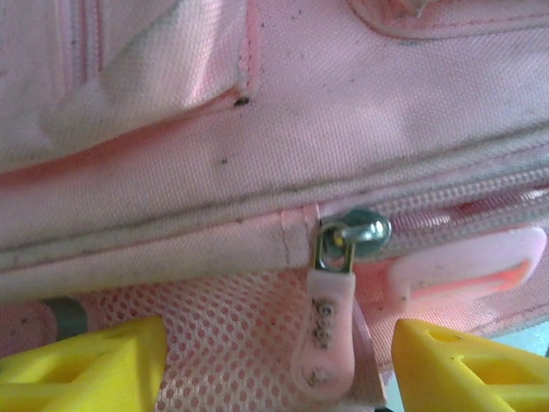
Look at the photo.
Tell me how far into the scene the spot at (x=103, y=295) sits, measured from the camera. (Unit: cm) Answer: In this image, the depth of the spot at (x=103, y=295) is roughly 9.0 centimeters.
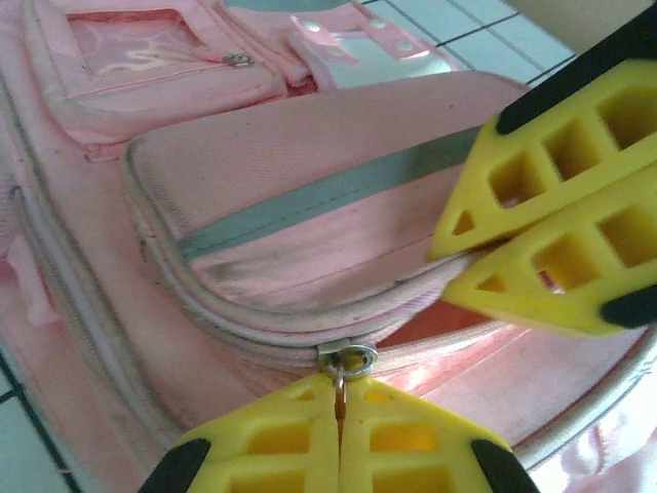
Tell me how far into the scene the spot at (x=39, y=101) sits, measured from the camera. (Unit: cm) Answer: In this image, the depth of the spot at (x=39, y=101) is roughly 18.8 centimeters.
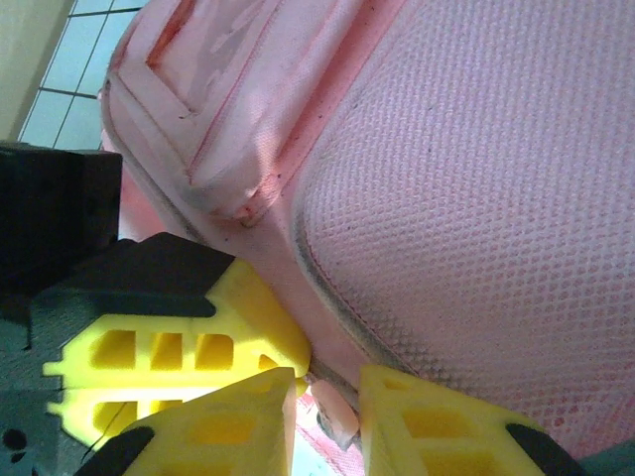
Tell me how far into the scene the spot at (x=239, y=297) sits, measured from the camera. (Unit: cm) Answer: In this image, the depth of the spot at (x=239, y=297) is roughly 10.3 centimeters.
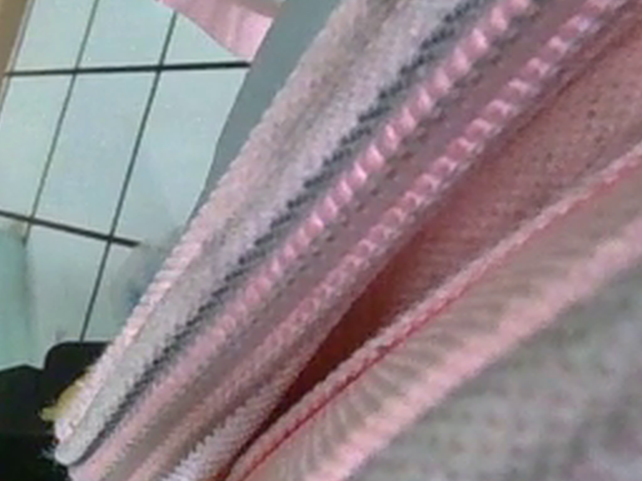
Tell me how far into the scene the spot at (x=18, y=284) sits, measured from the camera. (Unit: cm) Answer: In this image, the depth of the spot at (x=18, y=284) is roughly 59.8 centimeters.
